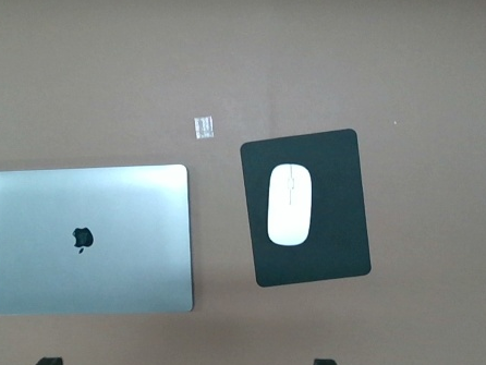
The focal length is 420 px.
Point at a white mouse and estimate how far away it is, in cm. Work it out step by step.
Pixel: (291, 180)
Opposite edges: (289, 163), (289, 245)
Size in the image = 245 − 163 = 82 px
Actual size ≈ 11.5 cm
Depth = focal length × actual size ÷ size in the image = 420 × 11.5 ÷ 82 = 58.9 cm
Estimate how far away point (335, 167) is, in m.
0.589
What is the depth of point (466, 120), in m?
0.575
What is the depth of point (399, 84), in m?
0.577
